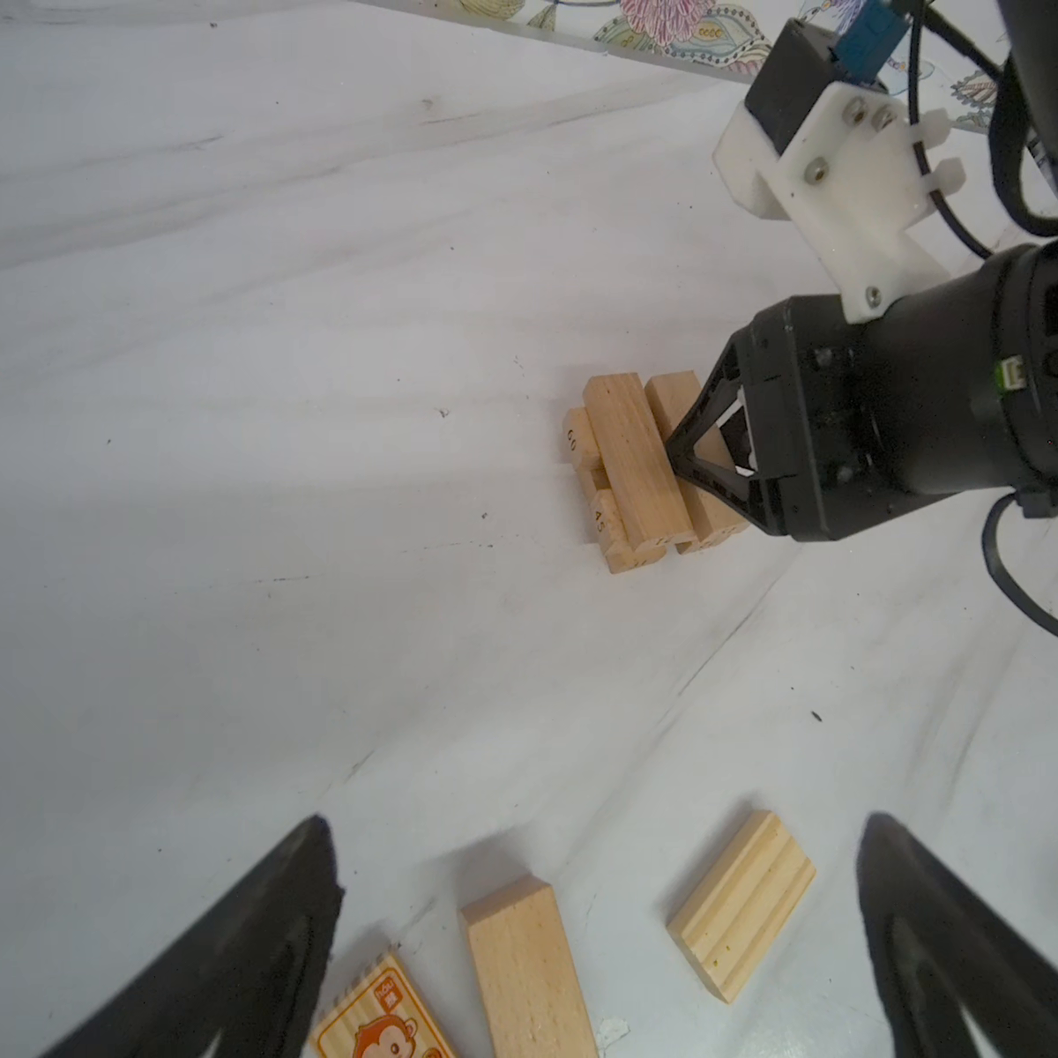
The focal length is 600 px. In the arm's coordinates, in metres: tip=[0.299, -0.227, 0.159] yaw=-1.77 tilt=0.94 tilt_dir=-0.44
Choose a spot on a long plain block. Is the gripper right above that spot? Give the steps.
Long plain block: at (741, 905)
Where the gripper would land: (469, 833)
Offset right in the image ≈ 0.105 m
Offset up in the image ≈ -0.025 m
Image right, in the arm's axes = (cos(yaw), sin(yaw)) = (cos(-1.77), sin(-1.77)) = (-0.198, -0.980)
Image up, in the arm's axes = (-sin(yaw), cos(yaw)) = (0.980, -0.198)
Move = offset right * image right + offset up * image up = 0.105 * (-0.198, -0.980) + (-0.025) * (0.980, -0.198) = (-0.045, -0.098) m
Target = tip + move = (0.299, -0.227) + (-0.045, -0.098) = (0.254, -0.325) m
Length of the move = sqrt((-0.045)^2 + (-0.098)^2) = 0.108 m
Lined up (within 0.02 m)? 0.108 >= 0.02, so no
